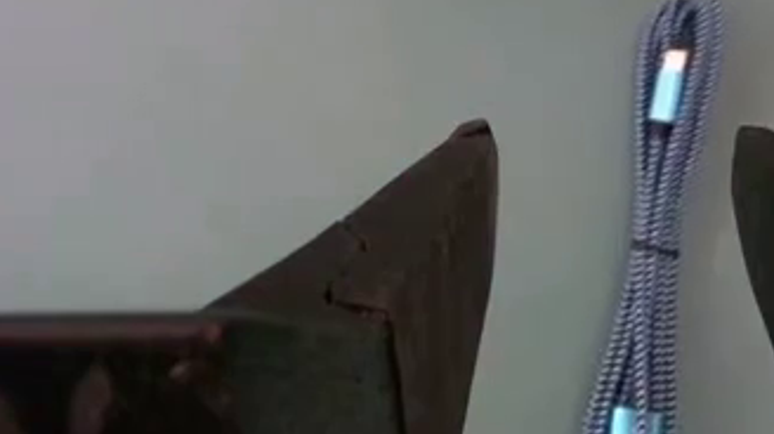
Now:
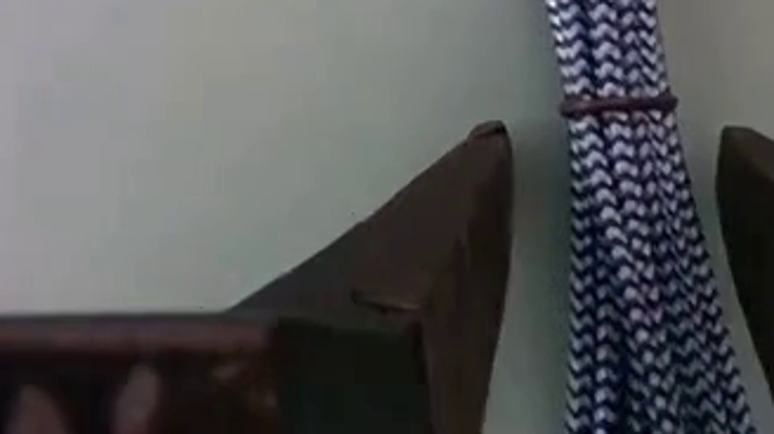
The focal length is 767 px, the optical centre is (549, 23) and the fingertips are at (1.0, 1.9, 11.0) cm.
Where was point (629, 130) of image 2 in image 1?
[657, 261]
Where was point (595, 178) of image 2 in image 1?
[637, 285]
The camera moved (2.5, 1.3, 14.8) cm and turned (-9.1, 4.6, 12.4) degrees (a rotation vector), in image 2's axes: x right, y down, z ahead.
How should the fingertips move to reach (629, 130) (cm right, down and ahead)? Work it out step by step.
Match in image 1: (657, 261)
Lens distortion: too large to triangulate
Depth ≈ 9.8 cm
Right of the camera = (x - centre x) * depth / focal length = (629 - 549) * 9.8 / 767 = 1.0 cm
Down from the camera = (y - centre y) * depth / focal length = (130 - 23) * 9.8 / 767 = 1.4 cm
Offset = (right, down, depth) - fingertips = (1.0, 1.4, 9.8) - (1.0, 1.9, 11.0) = (0.0, -0.5, -1.2) cm
Between the fingers? yes
